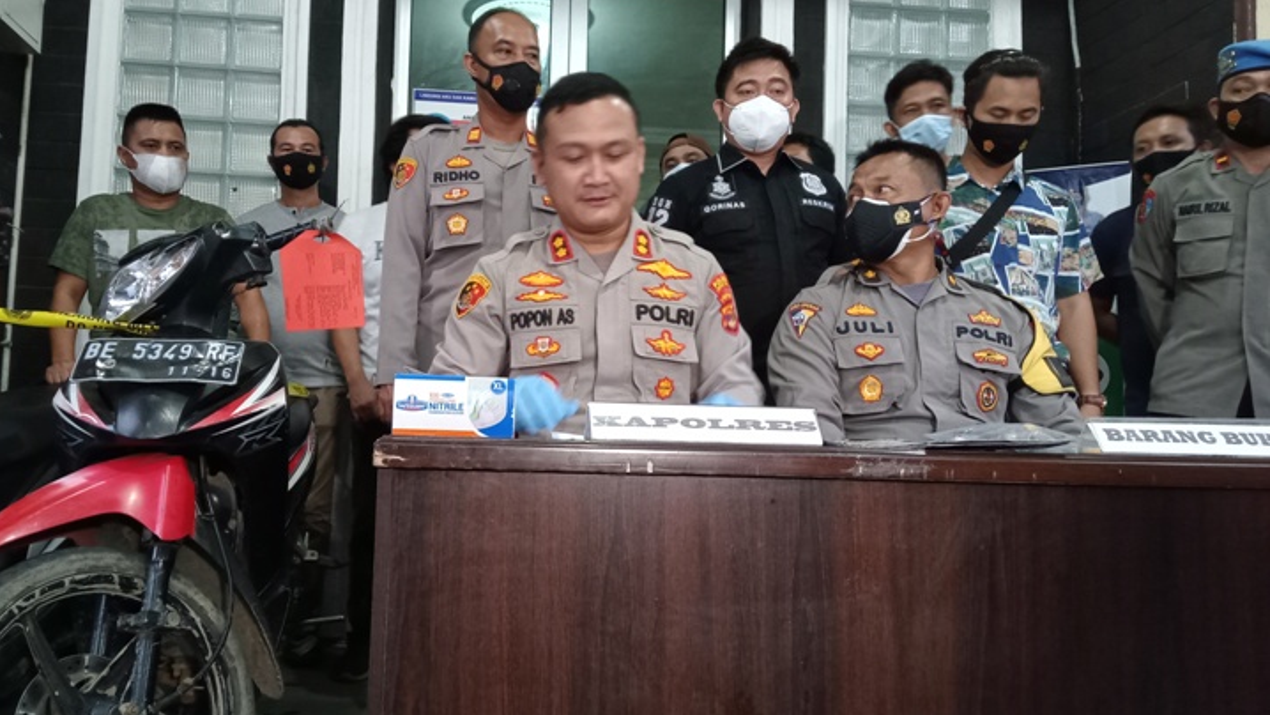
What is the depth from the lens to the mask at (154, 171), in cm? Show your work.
Edge pixels: (128, 170), (188, 170)
Actual size parallel to the image plane ~ 15.5 cm
Apparent size = 188 - 128 = 60 px
Focal length ~ 1140 px
Distance = focal length * actual size / apparent size = 1140 * 15.5 / 60 = 294.5 cm
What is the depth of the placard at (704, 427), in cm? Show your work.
Edge pixels: (587, 422), (820, 427)
Actual size parallel to the image plane ~ 30.5 cm
Apparent size = sqrt((820 - 587)**2 + (427 - 422)**2) = 233 px
Distance = focal length * actual size / apparent size = 1140 * 30.5 / 233 = 149.2 cm
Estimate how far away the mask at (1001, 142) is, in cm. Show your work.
Edge pixels: (967, 132), (1035, 132)
Actual size parallel to the image plane ~ 14.7 cm
Apparent size = 1035 - 967 = 68 px
Distance = focal length * actual size / apparent size = 1140 * 14.7 / 68 = 246.4 cm
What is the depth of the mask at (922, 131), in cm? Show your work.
Edge pixels: (898, 133), (953, 133)
Actual size parallel to the image plane ~ 13.8 cm
Apparent size = 953 - 898 = 55 px
Distance = focal length * actual size / apparent size = 1140 * 13.8 / 55 = 286.0 cm
